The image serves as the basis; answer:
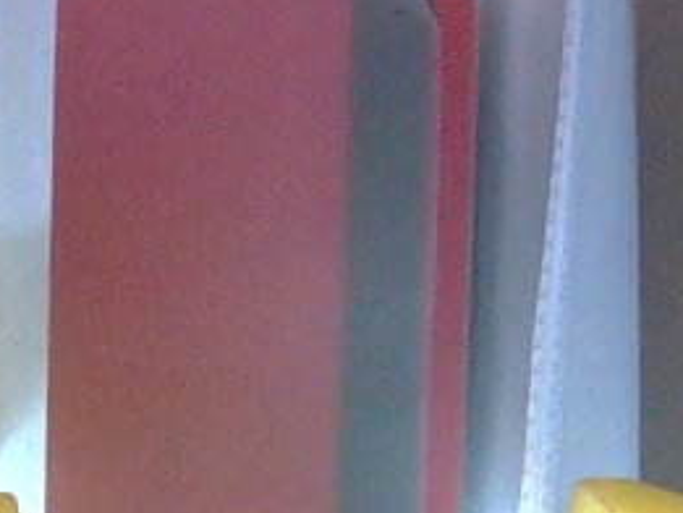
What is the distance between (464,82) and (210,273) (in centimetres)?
3.9

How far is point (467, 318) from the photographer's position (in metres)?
0.132

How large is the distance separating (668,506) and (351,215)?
5.1 centimetres

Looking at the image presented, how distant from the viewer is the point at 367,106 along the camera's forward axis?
0.404ft

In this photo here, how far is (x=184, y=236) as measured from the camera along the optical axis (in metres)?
0.120

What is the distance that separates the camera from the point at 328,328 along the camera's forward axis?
126 mm

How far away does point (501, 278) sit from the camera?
0.136 m

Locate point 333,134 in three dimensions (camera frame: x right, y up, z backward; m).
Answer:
(-0.001, 0.015, -0.123)

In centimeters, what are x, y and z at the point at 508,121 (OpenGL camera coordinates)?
(2.2, 1.8, -13.5)

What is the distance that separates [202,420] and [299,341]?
0.015m

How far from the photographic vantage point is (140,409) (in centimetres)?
12.2

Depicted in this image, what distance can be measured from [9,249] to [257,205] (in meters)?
0.030

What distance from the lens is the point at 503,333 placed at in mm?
136

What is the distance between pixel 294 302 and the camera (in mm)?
125

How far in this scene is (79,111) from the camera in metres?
0.116

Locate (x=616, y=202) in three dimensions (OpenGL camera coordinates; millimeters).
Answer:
(33, 7, -126)

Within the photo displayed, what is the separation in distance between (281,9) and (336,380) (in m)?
0.046

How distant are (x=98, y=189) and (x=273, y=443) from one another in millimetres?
37
